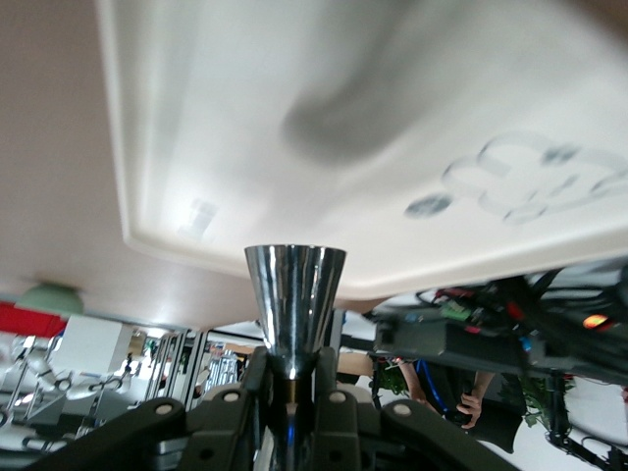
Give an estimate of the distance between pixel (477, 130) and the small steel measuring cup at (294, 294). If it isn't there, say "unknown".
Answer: 0.085 metres
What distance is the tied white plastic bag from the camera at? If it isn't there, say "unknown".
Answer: unknown
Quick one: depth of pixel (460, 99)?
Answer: 0.117 metres
